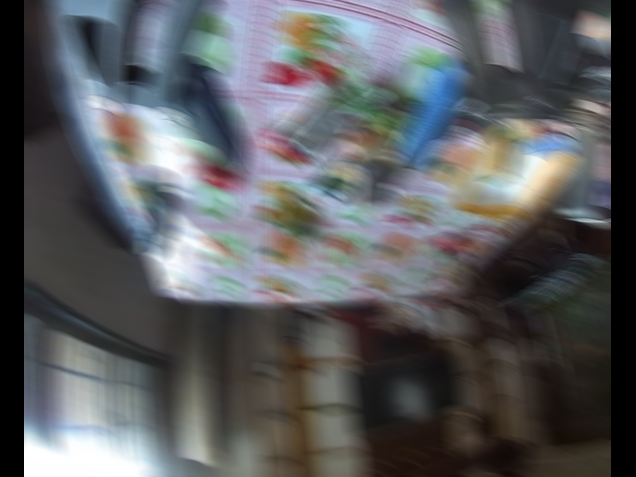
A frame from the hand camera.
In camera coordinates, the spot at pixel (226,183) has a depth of 0.34 m.
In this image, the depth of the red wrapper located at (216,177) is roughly 0.33 m.
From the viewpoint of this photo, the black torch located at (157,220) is 0.37 m away.
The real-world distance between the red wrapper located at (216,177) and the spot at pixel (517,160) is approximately 0.50 m.
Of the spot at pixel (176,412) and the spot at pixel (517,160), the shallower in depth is the spot at pixel (517,160).
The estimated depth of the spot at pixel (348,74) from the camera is 0.24 m.
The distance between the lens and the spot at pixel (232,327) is 2.11 m.
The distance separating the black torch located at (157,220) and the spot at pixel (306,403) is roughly 2.24 m.
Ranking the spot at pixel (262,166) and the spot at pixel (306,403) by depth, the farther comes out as the spot at pixel (306,403).
